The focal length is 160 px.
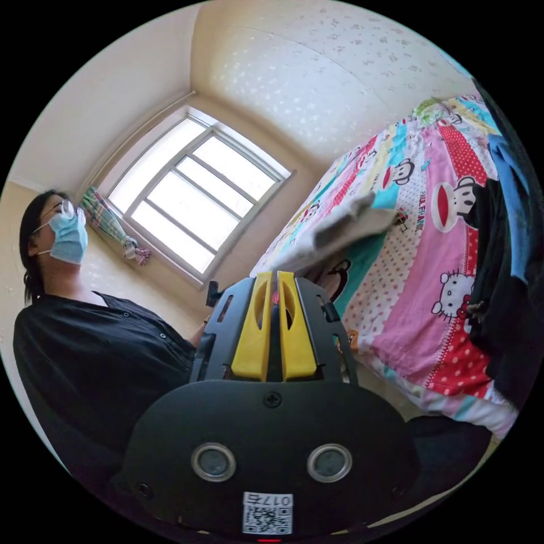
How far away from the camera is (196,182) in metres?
1.82

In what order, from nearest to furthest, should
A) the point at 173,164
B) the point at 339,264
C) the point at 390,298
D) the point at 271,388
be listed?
the point at 271,388
the point at 390,298
the point at 339,264
the point at 173,164

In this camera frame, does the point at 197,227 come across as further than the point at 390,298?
Yes

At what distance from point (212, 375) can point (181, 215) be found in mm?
2287

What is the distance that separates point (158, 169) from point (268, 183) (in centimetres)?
164.0

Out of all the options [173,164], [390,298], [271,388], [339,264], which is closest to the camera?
[271,388]

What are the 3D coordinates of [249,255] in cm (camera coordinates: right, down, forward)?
(-28.1, -26.6, 199.9)

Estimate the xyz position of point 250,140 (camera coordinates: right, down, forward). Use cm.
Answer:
(-29.4, -187.3, 169.3)

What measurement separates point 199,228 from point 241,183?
2.816ft

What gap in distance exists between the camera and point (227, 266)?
1.96 m

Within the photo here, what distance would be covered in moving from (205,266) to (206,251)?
0.636ft

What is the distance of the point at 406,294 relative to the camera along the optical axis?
0.22 metres

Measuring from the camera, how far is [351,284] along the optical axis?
34.9 cm

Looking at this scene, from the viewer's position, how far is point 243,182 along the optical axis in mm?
2008

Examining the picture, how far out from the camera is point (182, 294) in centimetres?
184.0

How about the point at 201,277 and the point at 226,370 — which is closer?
the point at 226,370

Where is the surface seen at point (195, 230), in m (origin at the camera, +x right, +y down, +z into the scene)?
(-1.000, -0.603, 1.903)

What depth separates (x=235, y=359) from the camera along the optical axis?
6.2 cm

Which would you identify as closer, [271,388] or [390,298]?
[271,388]

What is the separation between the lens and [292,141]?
1.65 meters

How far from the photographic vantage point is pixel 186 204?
1819 mm

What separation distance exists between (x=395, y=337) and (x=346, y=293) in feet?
0.55

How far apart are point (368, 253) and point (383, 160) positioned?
0.65 metres
